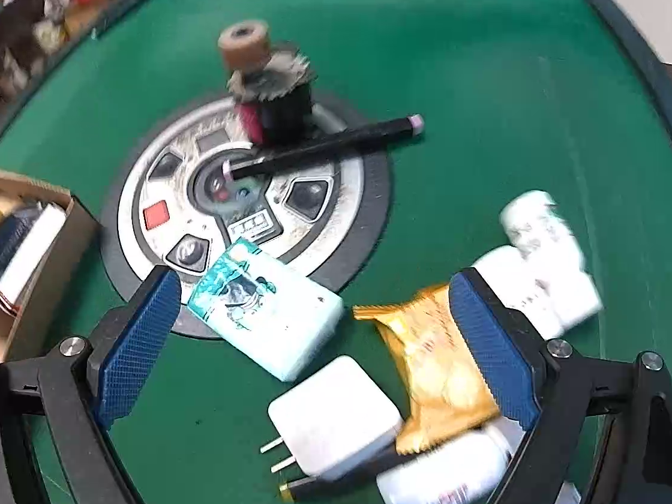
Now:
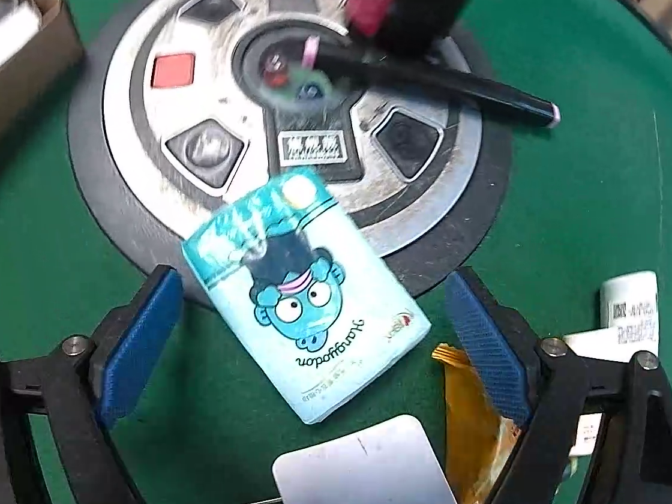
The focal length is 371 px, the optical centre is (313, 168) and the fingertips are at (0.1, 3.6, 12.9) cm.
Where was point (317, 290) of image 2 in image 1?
[263, 300]
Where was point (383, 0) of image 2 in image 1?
[253, 118]
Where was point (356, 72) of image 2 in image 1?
[262, 169]
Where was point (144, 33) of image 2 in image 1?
[131, 199]
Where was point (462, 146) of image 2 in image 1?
[347, 182]
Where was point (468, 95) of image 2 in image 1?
[342, 147]
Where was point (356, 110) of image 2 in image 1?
[269, 193]
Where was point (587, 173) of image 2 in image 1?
[468, 146]
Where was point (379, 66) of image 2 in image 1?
[270, 160]
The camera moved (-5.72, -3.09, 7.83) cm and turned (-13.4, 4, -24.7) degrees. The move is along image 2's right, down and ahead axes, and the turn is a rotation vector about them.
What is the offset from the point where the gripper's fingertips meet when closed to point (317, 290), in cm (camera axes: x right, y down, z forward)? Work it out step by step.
Same point in image 1: (263, 300)
Lens distortion: small
With the camera's turn undone = (263, 300) rotated by (13.4, -4, 24.7) degrees = (209, 175)
Shift in y = 175 - 290 = -115 px
Pixels from centre = 175 - 168 = 7 px
Depth = (focal length · move down - pixels from centre · move ahead) / shift = (371 · (-3.09) - 7 · 7.83) / (-115) = (-1146.39 - 54.81) / (-115) = -1201.2 / (-115) = 10.4 cm
Right of the camera ≈ 0.1 cm
Down from the camera ≈ 3.6 cm
Offset = (right, down, depth) - fingertips = (0.1, 3.6, 10.4) - (0.1, 3.6, 12.9) = (0.0, 0.0, -2.5) cm
Between the fingers? yes
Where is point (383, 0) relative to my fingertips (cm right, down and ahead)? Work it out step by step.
Same point in image 1: (253, 118)
Lens distortion: large, but it mostly cancels out here
With the camera's turn undone = (253, 118) rotated by (13.4, -4, 24.7) degrees = (270, -2)
Shift in x = 270 - 383 = -113 px
Pixels from centre = 270 - 313 = -43 px
Depth = (focal length · move right - pixels from centre · move ahead) / shift = (371 · (-5.72) - (-43) · 7.83) / (-113) = (-2122.12 - (-336.69)) / (-113) = -1785.43 / (-113) = 15.8 cm
Right of the camera ≈ 3.2 cm
Down from the camera ≈ -7.8 cm
Offset = (right, down, depth) - fingertips = (3.2, -7.8, 15.8) - (0.1, 3.6, 12.9) = (3.1, -11.4, 2.9) cm
Between the fingers? no
